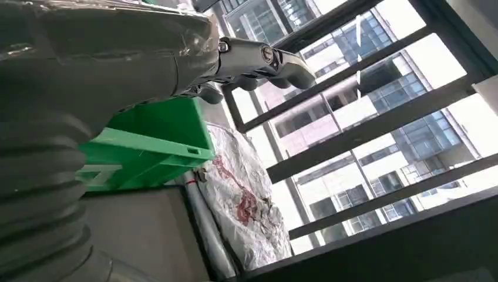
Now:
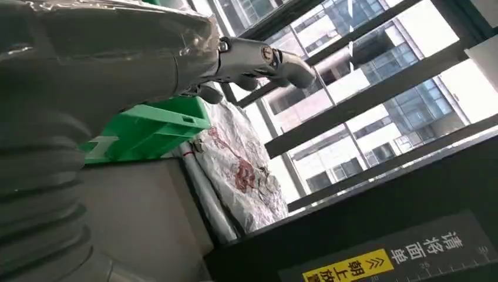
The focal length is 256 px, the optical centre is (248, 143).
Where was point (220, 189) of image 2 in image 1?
[221, 221]
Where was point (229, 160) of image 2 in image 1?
[232, 191]
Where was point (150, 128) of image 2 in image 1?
[154, 159]
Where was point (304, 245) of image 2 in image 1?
out of view
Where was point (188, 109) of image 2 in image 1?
[194, 139]
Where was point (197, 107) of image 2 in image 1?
[203, 138]
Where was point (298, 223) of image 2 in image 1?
[300, 266]
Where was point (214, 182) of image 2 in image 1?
[215, 213]
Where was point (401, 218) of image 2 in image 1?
[410, 271]
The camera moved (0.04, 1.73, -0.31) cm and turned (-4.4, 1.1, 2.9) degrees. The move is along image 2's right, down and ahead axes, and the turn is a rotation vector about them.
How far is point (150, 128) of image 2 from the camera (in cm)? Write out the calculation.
Same point in image 1: (154, 159)
Lens distortion: small
Corrected for the turn = (154, 159) rotated by (4.4, -1.1, -2.9) degrees = (149, 144)
Disparity in y = 144 − 128 = 16 px
Pixels from centre = 144 − 143 = 1 px
Depth = (focal length × move down − pixels from centre × move ahead) / disparity = (256 × 1.73 − 1 × (-0.31)) / 16 = (442.88 − (-0.31)) / 16 = 443.19 / 16 = 27.7 cm
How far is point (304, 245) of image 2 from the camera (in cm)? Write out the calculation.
Same point in image 1: out of view, so can't triangulate
Estimated depth ≈ 26.7 cm
